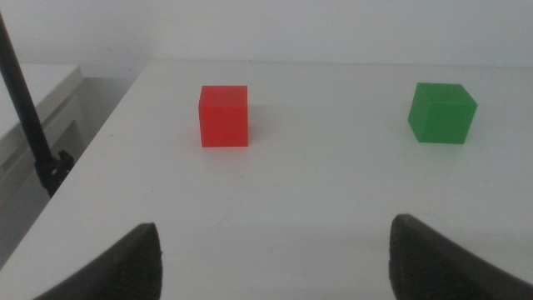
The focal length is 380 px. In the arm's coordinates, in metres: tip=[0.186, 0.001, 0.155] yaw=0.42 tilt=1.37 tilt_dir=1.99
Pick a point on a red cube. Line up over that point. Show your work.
Red cube: at (222, 105)
Spot straight below the gripper: below the picture
Gap right in the picture ≈ -0.047 m
Gap up in the picture ≈ 0.265 m
Picture right, in the arm's axes = (cos(yaw), sin(yaw)) = (cos(0.42), sin(0.42)) = (0.913, 0.408)
Picture up, in the arm's axes = (-sin(yaw), cos(yaw)) = (-0.408, 0.913)
Move = gap right * picture right + gap up * picture up = -0.047 * (0.913, 0.408) + 0.265 * (-0.408, 0.913) = (-0.151, 0.223) m
Goal = tip + move = (0.186, 0.001) + (-0.151, 0.223) = (0.035, 0.224) m
Length of the move = sqrt((-0.151)^2 + 0.223^2) = 0.269 m
Already lined up (within 0.02 m)? 0.269 >= 0.02, so no
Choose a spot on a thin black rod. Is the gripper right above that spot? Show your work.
Thin black rod: at (12, 72)
Spot straight below the gripper: below the picture
Gap right in the picture ≈ -0.262 m
Gap up in the picture ≈ 0.289 m
Picture right, in the arm's axes = (cos(yaw), sin(yaw)) = (cos(0.42), sin(0.42)) = (0.913, 0.408)
Picture up, in the arm's axes = (-sin(yaw), cos(yaw)) = (-0.408, 0.913)
Move = gap right * picture right + gap up * picture up = -0.262 * (0.913, 0.408) + 0.289 * (-0.408, 0.913) = (-0.357, 0.157) m
Goal = tip + move = (0.186, 0.001) + (-0.357, 0.157) = (-0.171, 0.158) m
Length of the move = sqrt((-0.357)^2 + 0.157^2) = 0.390 m
Lined up (within 0.02 m)? 0.390 >= 0.02, so no
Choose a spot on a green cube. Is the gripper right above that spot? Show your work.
Green cube: at (443, 107)
Spot straight below the gripper: below the picture
Gap right in the picture ≈ 0.183 m
Gap up in the picture ≈ 0.270 m
Picture right, in the arm's axes = (cos(yaw), sin(yaw)) = (cos(0.42), sin(0.42)) = (0.913, 0.408)
Picture up, in the arm's axes = (-sin(yaw), cos(yaw)) = (-0.408, 0.913)
Move = gap right * picture right + gap up * picture up = 0.183 * (0.913, 0.408) + 0.270 * (-0.408, 0.913) = (0.057, 0.321) m
Goal = tip + move = (0.186, 0.001) + (0.057, 0.321) = (0.243, 0.322) m
Length of the move = sqrt(0.057^2 + 0.321^2) = 0.326 m
Lined up (within 0.02 m)? 0.326 >= 0.02, so no
